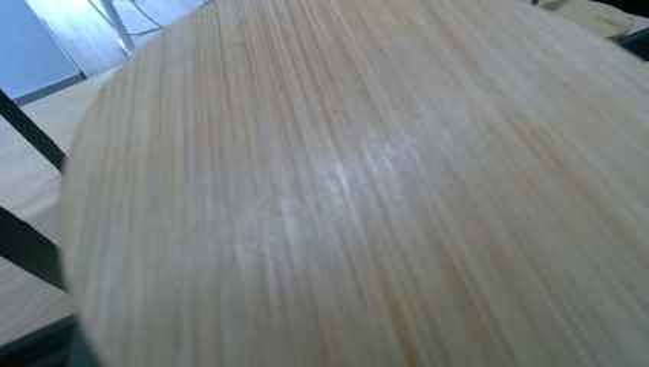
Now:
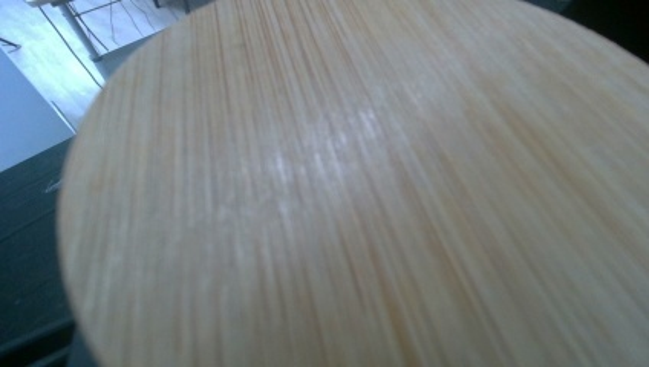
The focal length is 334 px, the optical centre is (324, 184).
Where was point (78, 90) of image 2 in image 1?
[73, 13]
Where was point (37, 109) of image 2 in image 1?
[27, 25]
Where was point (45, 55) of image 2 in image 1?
out of view
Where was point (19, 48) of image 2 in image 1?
out of view
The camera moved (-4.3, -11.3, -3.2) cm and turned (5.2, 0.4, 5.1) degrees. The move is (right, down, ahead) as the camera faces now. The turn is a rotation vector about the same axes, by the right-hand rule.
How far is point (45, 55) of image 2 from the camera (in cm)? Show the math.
Match in image 1: out of view, so can't triangulate
Estimated depth ≈ 225.6 cm
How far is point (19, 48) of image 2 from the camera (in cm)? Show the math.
Match in image 1: out of view, so can't triangulate
Estimated depth ≈ 233.2 cm
